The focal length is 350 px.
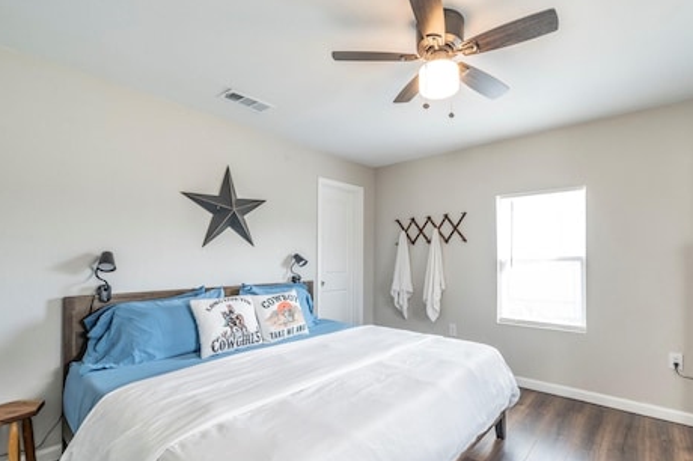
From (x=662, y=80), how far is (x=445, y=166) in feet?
6.72

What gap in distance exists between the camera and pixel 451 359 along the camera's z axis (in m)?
1.94

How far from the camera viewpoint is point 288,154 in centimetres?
377

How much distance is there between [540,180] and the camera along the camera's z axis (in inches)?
124

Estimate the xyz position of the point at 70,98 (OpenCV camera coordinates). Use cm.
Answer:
(-172, -82, 259)

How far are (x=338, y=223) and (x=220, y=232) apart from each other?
1.50 metres

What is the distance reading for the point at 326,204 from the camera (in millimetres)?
4196

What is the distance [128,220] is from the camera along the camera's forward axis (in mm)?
2770

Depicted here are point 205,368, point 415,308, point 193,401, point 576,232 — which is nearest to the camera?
point 193,401

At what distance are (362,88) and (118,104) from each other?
171cm

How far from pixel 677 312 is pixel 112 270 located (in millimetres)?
4131

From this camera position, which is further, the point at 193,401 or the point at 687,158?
the point at 687,158

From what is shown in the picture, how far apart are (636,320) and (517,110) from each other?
1.97 m

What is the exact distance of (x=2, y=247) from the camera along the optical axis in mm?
2327

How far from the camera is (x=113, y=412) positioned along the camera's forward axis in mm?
1601

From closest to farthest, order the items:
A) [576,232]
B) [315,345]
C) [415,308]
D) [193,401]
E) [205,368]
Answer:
[193,401], [205,368], [315,345], [576,232], [415,308]

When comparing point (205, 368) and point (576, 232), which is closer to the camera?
point (205, 368)

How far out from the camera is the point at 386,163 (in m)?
4.43

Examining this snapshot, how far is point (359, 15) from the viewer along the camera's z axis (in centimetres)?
183

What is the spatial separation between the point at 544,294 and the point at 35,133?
4039 mm

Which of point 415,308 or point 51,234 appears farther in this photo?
point 415,308

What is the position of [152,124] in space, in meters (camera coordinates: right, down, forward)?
(-1.39, -0.77, 2.92)

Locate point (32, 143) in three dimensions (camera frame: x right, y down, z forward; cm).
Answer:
(-186, -50, 247)
